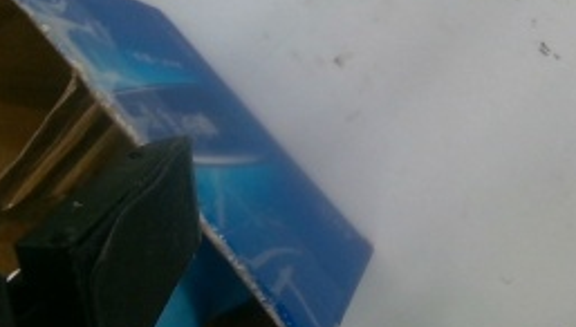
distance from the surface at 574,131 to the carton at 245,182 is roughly 22.6 cm
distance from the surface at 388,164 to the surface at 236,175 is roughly 13.3 cm
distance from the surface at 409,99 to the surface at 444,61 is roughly 3.7 cm
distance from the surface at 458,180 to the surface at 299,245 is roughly 14.1 cm
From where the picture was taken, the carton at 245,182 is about 26.2 cm away.
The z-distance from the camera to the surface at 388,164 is 34.8 cm.
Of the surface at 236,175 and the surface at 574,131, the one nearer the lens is the surface at 236,175.
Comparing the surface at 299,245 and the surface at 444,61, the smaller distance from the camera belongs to the surface at 299,245.
